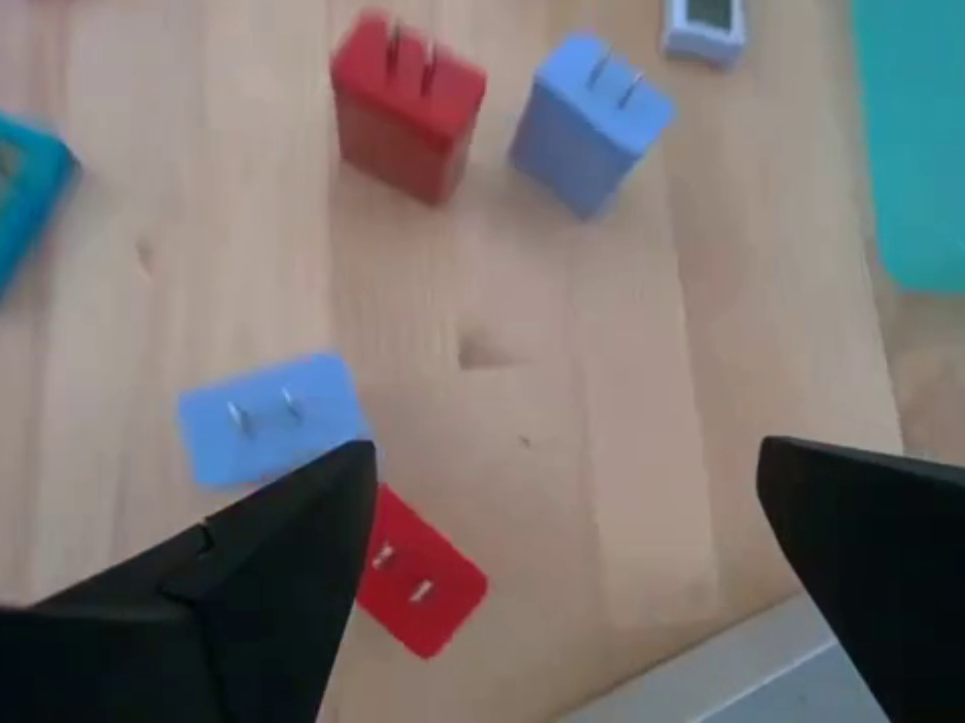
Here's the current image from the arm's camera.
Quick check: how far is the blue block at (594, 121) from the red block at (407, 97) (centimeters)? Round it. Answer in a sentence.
The 3D distance between the blue block at (594, 121) and the red block at (407, 97) comes to 6 cm.

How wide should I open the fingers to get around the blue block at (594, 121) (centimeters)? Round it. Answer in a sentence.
The blue block at (594, 121) is roughly 4 cm across.

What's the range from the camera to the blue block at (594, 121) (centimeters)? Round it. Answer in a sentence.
The scene depth at the blue block at (594, 121) is 22 cm.

